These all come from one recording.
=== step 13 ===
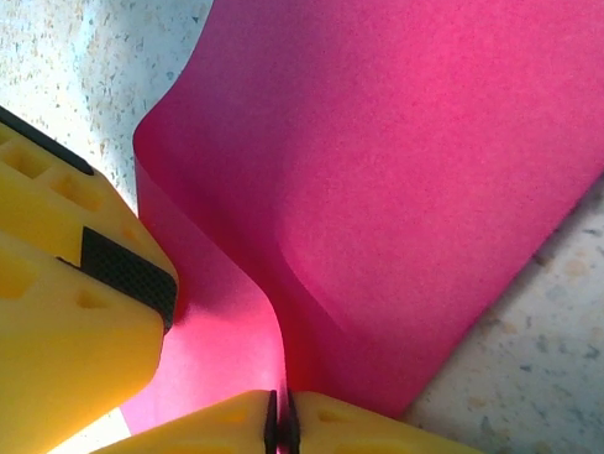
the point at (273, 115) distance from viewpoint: 102 mm.
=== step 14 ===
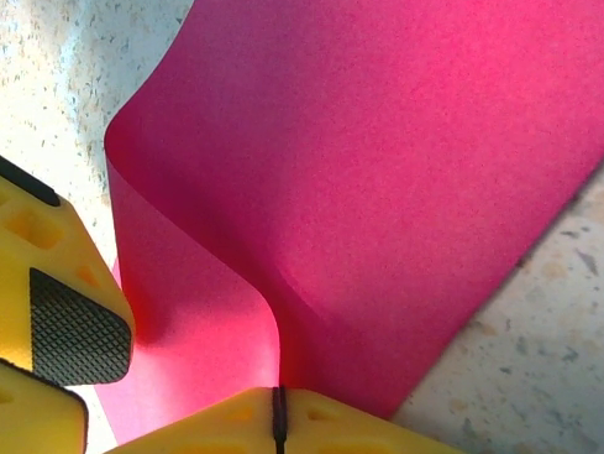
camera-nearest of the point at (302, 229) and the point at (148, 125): The point at (302, 229).
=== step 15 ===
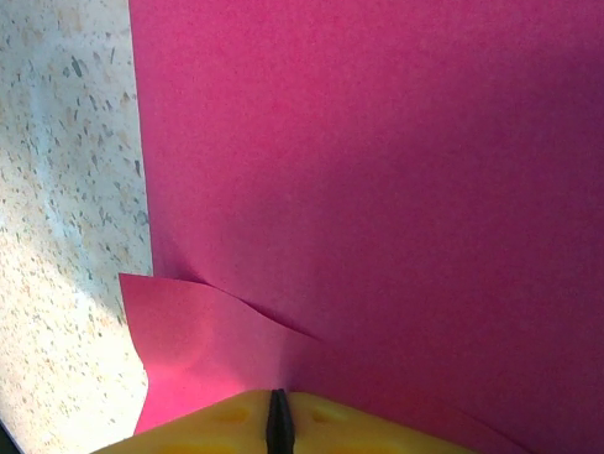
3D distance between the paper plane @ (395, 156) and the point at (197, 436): 48 mm.
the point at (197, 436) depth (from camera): 69 mm.
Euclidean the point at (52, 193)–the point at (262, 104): 97 mm.
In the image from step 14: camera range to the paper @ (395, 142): 79 mm.
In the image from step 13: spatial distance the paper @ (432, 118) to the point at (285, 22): 40 mm.
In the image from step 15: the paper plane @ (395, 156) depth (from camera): 63 mm.
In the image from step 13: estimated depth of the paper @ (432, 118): 77 mm.
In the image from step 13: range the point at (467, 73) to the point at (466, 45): 4 mm.
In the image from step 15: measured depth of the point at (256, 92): 74 mm.
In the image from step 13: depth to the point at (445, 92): 76 mm.
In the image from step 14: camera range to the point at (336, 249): 88 mm.
